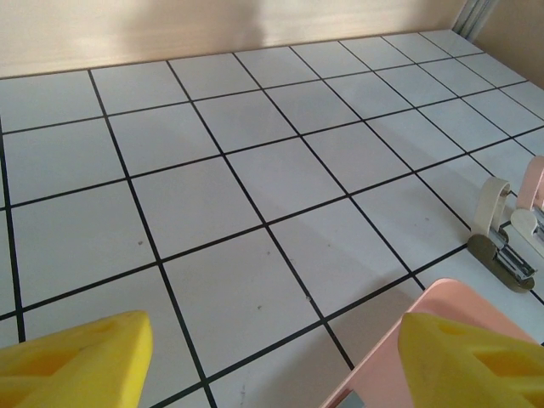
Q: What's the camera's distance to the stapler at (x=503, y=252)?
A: That's 0.311 metres.
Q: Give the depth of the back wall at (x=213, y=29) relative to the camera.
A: It's roughly 0.469 metres from the lens.
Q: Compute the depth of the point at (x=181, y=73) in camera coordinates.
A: It's roughly 0.448 metres from the lens.
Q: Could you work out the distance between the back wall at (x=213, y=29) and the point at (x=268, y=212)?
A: Close to 0.303 metres.
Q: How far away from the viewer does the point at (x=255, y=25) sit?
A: The camera is 0.496 metres from the point at (x=255, y=25).
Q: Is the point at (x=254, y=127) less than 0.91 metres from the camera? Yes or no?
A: Yes
